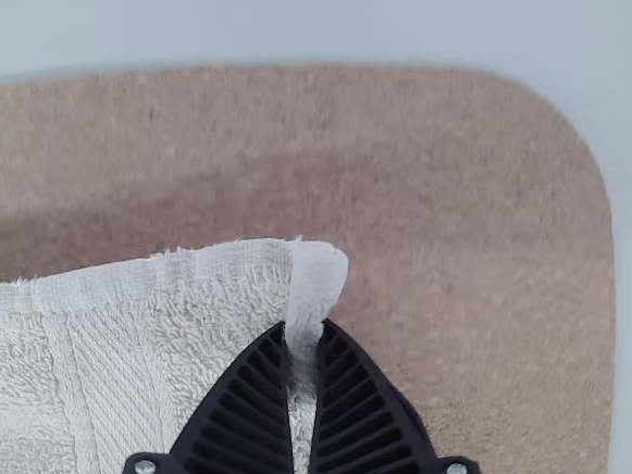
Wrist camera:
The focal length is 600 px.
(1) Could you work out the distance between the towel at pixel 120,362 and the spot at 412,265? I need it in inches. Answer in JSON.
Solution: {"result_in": 3.1}
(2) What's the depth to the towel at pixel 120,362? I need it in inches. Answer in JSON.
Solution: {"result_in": 5.5}
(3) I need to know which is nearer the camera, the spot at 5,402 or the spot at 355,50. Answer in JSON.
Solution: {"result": "spot at 5,402"}
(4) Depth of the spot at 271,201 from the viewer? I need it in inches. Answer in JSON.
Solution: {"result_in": 6.0}
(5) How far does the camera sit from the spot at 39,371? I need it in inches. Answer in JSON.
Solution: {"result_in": 5.4}
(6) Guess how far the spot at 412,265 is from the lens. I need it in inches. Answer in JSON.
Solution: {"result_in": 6.0}
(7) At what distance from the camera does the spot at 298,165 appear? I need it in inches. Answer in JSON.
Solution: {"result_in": 6.1}
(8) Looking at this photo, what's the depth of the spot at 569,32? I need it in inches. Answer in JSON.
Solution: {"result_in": 6.7}
